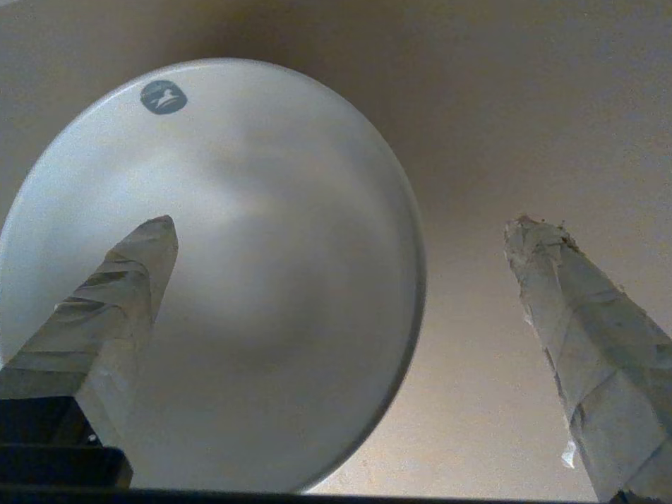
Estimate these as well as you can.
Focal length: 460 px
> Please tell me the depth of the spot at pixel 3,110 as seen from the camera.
20 cm
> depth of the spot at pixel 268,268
16 cm
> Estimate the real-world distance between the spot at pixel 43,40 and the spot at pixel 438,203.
20 cm
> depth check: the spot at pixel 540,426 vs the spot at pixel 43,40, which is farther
the spot at pixel 43,40
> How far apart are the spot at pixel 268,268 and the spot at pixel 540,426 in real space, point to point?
10 cm
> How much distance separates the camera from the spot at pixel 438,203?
16 cm
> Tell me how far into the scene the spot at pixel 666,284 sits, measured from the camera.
15 cm
